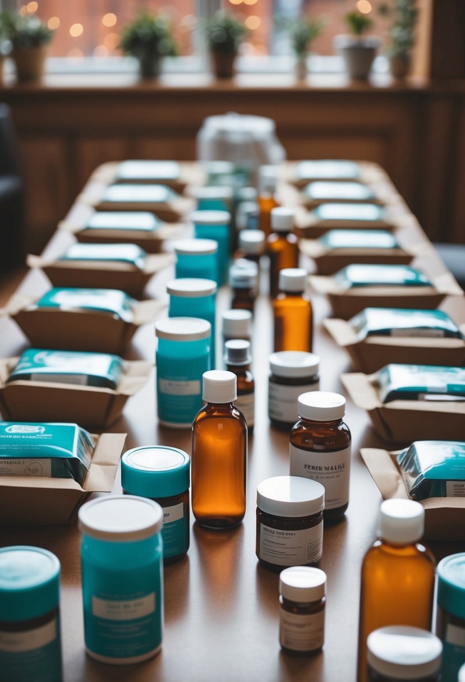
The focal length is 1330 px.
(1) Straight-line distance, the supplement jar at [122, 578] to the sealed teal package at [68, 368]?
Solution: Around 45.4 cm, point to point.
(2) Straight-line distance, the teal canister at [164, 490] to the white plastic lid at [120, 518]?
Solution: Around 11.8 cm, point to point.
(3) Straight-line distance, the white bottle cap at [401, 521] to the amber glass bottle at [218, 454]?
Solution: Around 25.0 cm, point to point.
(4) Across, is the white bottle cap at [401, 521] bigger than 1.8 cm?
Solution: Yes.
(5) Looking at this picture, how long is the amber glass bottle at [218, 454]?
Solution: I'd guess 12.7 cm.
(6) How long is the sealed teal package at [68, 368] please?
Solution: I make the sealed teal package at [68, 368] about 10.4 cm.
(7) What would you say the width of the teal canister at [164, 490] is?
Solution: 4.6 cm
